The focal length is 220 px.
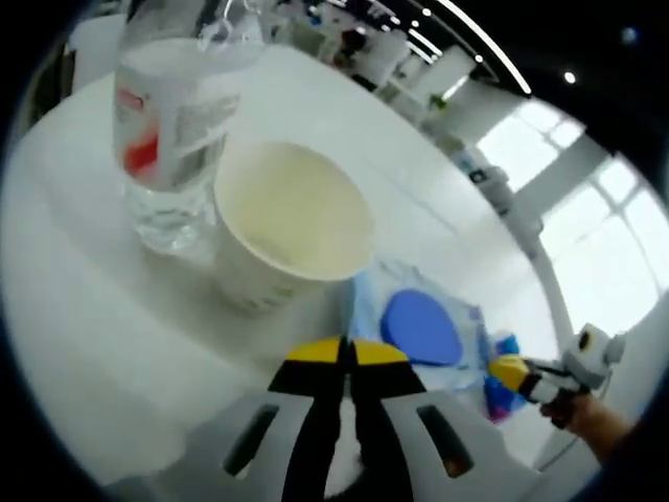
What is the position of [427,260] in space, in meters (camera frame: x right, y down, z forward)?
(0.109, 0.020, 0.275)

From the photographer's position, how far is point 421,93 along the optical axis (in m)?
3.998

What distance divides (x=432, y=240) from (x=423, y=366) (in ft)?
0.656

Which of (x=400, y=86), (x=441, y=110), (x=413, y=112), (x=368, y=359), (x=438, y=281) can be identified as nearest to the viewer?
(x=368, y=359)

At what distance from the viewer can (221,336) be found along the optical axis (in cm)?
10.7

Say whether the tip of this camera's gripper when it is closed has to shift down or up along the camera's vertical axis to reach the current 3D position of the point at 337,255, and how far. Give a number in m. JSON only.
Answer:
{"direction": "up", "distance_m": 0.045}

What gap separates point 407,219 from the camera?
0.986 ft

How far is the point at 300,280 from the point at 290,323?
7.7cm

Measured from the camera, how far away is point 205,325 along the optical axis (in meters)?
0.104

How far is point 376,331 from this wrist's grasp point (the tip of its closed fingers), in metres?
0.045

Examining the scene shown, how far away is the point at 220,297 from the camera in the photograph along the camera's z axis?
0.118 metres

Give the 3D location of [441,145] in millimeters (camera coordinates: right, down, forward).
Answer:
(1293, -1303, 2507)

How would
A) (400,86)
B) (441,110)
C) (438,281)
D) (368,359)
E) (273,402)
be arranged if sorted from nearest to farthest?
(273,402) → (368,359) → (438,281) → (400,86) → (441,110)

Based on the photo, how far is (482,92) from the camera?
351.6 centimetres

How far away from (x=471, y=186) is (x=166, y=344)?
1.093m

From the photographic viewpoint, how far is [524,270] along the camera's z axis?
840 millimetres

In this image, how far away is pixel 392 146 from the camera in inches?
17.72

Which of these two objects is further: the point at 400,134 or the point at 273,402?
the point at 400,134

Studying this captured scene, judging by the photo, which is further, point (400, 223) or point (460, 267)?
point (460, 267)

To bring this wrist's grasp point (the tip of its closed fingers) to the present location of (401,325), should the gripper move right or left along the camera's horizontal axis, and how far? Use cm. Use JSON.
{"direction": "right", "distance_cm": 5.0}

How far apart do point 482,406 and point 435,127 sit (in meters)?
2.891

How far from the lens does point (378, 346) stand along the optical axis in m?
0.100

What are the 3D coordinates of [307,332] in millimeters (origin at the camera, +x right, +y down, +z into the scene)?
(-24, 58, 141)

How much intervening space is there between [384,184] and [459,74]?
5.604 metres

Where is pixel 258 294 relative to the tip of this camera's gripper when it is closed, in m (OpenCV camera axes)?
(-0.035, -0.029, -0.032)

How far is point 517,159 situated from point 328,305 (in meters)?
3.840

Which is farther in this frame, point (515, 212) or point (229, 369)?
point (515, 212)
